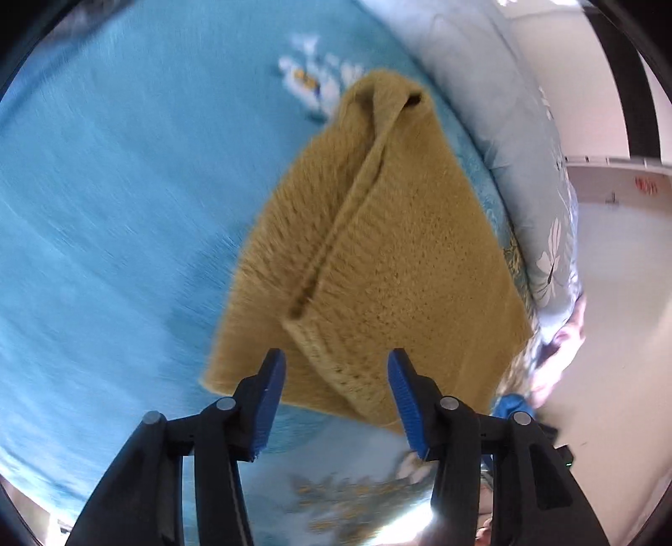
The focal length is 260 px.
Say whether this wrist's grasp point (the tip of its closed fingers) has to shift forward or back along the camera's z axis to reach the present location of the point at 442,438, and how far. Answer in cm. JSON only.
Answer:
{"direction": "back", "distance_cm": 7.1}

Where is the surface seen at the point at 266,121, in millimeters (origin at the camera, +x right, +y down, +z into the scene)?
(-45, -110, 143)

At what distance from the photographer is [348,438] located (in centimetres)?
21.2

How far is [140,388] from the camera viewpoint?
121 mm

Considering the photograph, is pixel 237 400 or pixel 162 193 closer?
pixel 237 400

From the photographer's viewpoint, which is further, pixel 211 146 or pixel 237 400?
pixel 211 146

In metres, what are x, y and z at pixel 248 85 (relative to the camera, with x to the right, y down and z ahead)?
(-0.059, -0.138, 0.131)

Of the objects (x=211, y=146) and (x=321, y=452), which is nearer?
(x=211, y=146)

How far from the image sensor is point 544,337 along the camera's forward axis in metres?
0.59

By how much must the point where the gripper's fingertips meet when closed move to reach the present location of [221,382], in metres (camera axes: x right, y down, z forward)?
(-0.069, 0.025, 0.011)

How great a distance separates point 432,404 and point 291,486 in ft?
0.66

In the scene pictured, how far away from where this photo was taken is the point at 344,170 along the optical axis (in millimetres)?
160

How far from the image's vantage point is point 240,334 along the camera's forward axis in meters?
0.14

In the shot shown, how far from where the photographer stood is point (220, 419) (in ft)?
0.20

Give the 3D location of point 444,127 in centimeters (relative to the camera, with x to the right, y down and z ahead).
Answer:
(12.4, -17.9, 23.2)

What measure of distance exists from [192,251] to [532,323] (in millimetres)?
647

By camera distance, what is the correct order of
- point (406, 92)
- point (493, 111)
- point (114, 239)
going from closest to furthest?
1. point (114, 239)
2. point (406, 92)
3. point (493, 111)

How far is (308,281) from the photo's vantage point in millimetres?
156

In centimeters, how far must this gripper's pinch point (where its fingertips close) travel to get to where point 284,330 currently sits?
4.1

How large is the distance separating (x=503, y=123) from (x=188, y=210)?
35.9 cm

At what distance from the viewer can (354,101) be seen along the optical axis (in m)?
0.16

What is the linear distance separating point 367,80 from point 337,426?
0.956 ft

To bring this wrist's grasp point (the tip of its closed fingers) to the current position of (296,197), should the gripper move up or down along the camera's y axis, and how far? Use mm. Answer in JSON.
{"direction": "up", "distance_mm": 88}

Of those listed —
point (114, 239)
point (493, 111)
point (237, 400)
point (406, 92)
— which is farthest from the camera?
point (493, 111)

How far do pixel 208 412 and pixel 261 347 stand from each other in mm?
89

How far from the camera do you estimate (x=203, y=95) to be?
4.63 inches

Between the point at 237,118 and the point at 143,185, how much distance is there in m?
0.07
